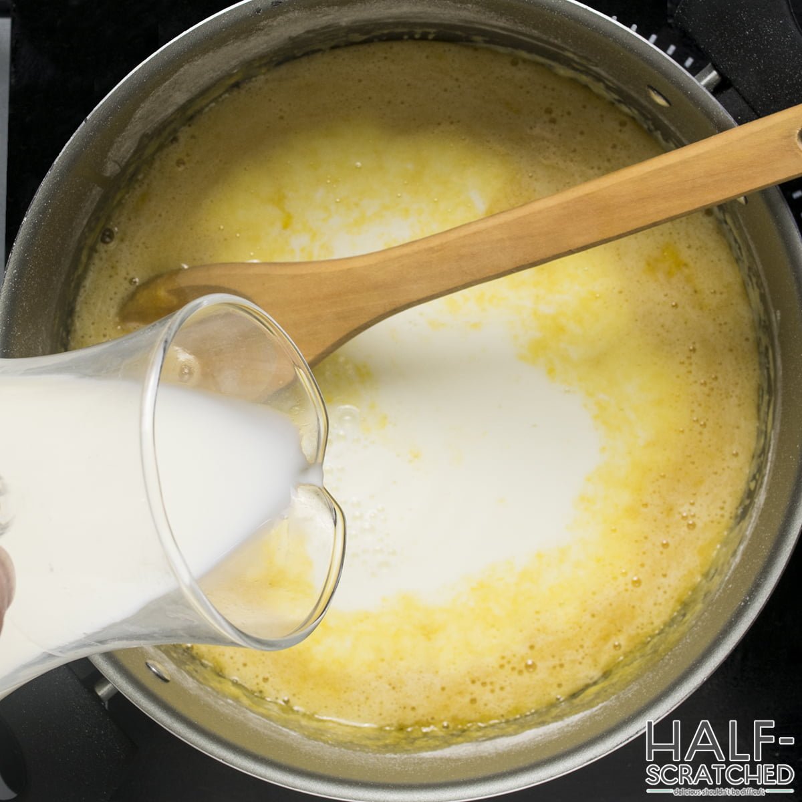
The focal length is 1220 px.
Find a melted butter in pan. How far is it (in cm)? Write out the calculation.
Pixel: (472, 389)
Endpoints: (333, 52), (597, 678)
Span in the image = √((597 - 333)² + (678 - 52)²) = 679 px
Real span ≈ 20.0 cm
Distance = focal length · real span / span in the image = 1220 · 20.0 / 679 = 35.9 cm
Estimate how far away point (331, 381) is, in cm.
36.0
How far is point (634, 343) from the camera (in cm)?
35.8
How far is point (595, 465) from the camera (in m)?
0.357
